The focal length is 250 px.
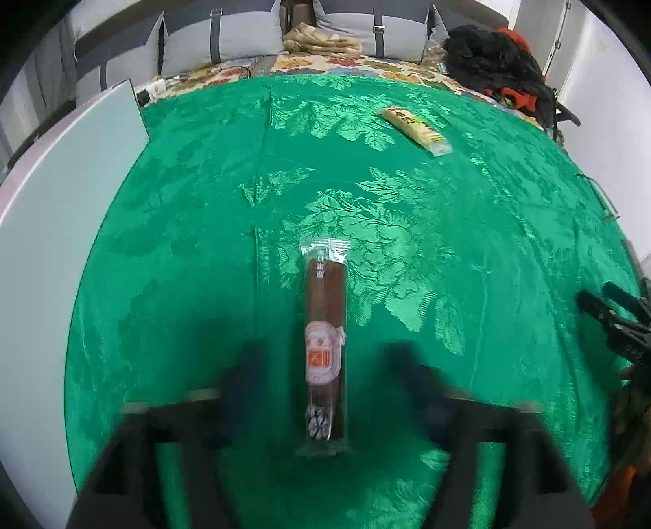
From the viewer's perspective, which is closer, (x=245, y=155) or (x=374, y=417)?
(x=374, y=417)

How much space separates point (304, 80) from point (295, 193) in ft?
1.006

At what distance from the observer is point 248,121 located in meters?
0.240

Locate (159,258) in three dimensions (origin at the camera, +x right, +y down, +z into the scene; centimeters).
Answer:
(-11.9, -1.5, 14.7)

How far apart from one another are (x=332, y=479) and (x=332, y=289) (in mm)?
98

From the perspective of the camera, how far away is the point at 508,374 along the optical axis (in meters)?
0.121

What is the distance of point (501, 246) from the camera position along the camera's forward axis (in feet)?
0.559

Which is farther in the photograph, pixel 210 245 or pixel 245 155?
pixel 245 155

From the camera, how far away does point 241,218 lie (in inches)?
6.54

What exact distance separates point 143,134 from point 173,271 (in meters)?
0.232

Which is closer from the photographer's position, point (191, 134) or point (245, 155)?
point (245, 155)

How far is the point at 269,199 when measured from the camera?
6.93 inches

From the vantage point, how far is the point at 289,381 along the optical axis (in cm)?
11.8

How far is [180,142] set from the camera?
222mm

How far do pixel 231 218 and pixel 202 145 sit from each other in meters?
0.129

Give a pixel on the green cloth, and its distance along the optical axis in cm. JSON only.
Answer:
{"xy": [448, 244], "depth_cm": 16.6}

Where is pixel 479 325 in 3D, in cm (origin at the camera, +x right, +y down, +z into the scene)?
(9.6, 2.9, 13.7)

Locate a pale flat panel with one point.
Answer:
[61,204]

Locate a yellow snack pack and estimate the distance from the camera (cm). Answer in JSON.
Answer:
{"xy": [415, 130], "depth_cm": 22.7}

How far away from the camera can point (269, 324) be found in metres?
0.132

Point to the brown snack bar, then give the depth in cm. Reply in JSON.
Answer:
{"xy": [326, 338], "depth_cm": 11.2}
